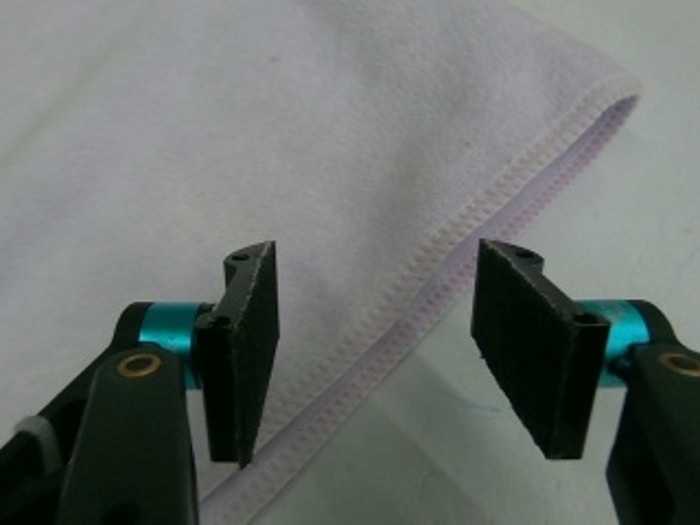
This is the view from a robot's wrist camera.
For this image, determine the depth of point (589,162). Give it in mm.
140 mm
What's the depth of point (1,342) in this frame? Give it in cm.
12.2 cm
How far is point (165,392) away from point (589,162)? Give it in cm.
13.0 cm
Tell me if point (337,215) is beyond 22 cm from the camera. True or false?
false
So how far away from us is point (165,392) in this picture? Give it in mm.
60 mm
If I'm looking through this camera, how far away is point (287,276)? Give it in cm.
12.7 cm
